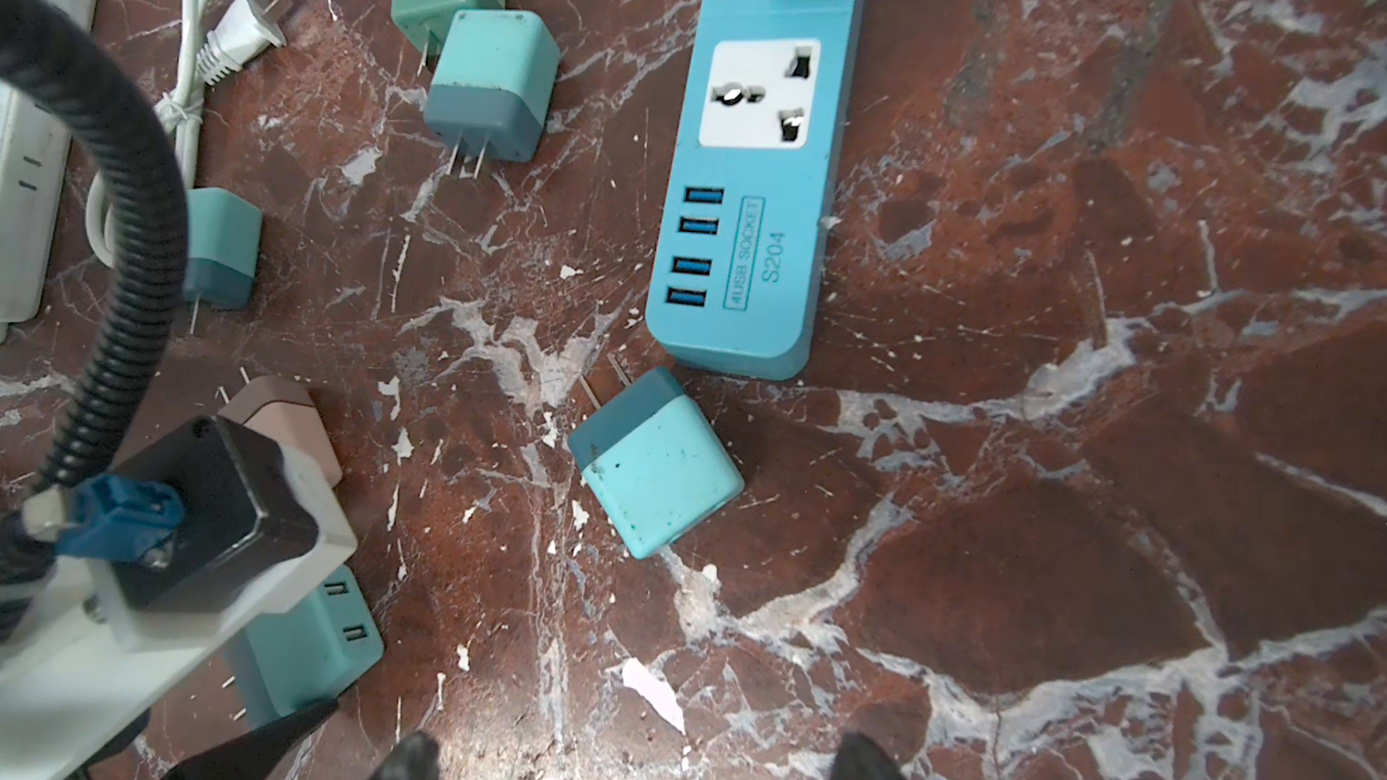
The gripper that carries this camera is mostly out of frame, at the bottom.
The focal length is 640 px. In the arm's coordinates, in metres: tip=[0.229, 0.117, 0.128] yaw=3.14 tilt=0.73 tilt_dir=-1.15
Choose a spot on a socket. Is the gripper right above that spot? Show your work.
Socket: at (759, 94)
Where the gripper would land: (747, 633)
Offset right in the picture ≈ 0.015 m
Offset up in the picture ≈ 0.159 m
Picture right, in the arm's axes = (cos(yaw), sin(yaw)) = (cos(3.14), sin(3.14)) = (-1.000, 0.002)
Picture up, in the arm's axes = (-sin(yaw), cos(yaw)) = (-0.002, -1.000)
Move = offset right × picture right + offset up × picture up = 0.015 × (-1.000, 0.002) + 0.159 × (-0.002, -1.000) = (-0.015, -0.159) m
Target = tip + move = (0.229, 0.117) + (-0.015, -0.159) = (0.214, -0.042) m
Distance to move = √((-0.015)² + (-0.159)²) = 0.160 m
Lined up (within 0.02 m)? 0.160 ≥ 0.02, so no
